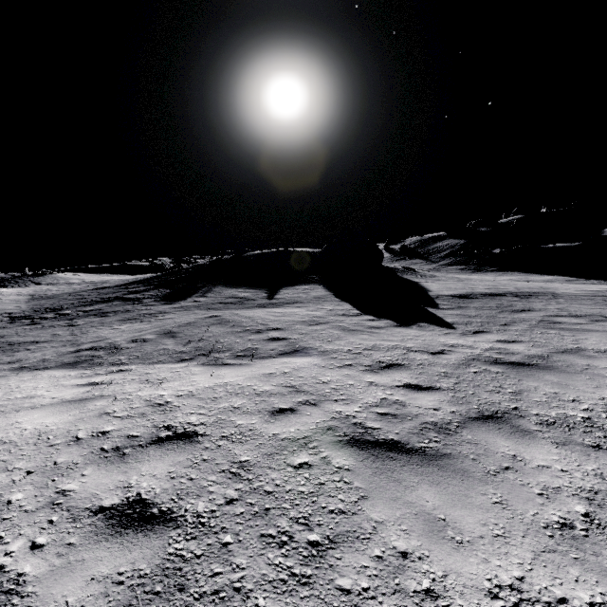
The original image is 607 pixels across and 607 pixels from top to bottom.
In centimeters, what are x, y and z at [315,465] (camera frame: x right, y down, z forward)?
(12, 162, 304)

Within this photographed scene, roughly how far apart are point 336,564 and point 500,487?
5.75 feet

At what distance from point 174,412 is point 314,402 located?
1.91m

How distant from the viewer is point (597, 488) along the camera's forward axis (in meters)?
2.76

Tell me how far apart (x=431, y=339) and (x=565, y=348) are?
2.80m

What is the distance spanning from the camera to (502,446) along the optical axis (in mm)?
3418

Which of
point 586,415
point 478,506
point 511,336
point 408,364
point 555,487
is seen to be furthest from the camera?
point 511,336

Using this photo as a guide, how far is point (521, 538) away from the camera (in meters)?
2.27

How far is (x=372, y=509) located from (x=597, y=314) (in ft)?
39.1

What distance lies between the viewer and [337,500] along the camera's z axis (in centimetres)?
260

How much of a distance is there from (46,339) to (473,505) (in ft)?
47.7

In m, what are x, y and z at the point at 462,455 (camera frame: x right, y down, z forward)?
(1.69, 1.62, 3.24)

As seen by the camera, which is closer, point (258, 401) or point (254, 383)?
point (258, 401)

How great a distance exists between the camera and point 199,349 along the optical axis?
313 inches

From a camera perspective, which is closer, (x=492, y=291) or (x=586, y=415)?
(x=586, y=415)

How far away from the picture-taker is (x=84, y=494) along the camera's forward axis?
102 inches

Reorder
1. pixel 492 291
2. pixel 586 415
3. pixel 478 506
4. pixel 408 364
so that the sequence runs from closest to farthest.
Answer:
pixel 478 506 < pixel 586 415 < pixel 408 364 < pixel 492 291

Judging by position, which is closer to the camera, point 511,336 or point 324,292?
point 511,336

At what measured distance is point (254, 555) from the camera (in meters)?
2.11

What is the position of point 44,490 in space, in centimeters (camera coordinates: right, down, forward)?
(-225, 162, 263)

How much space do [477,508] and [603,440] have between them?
2.25 meters

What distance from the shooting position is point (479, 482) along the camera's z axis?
9.37ft

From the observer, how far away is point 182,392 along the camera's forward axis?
466 centimetres
